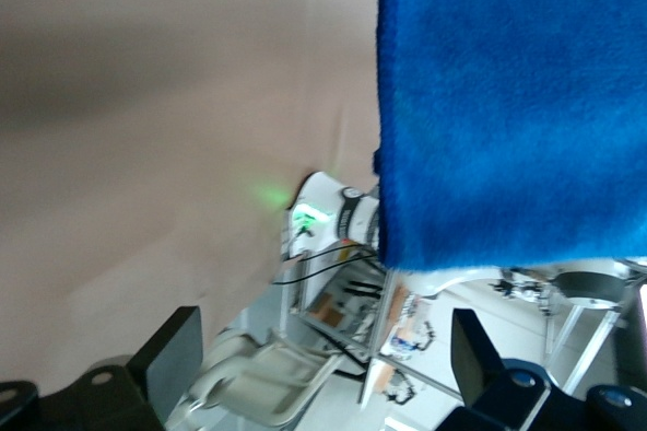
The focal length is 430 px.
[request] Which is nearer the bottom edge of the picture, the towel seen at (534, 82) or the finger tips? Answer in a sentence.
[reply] The finger tips are nearer the bottom of the picture than the towel seen at (534, 82).
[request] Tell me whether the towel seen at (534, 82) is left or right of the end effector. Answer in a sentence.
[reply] Compared with the jaws, the towel is off to the right.
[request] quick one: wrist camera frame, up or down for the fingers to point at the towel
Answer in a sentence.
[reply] Judging by the wrist camera, the tool tip reaches alignment with the towel by moving up.
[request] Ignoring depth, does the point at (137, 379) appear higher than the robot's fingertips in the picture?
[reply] No.
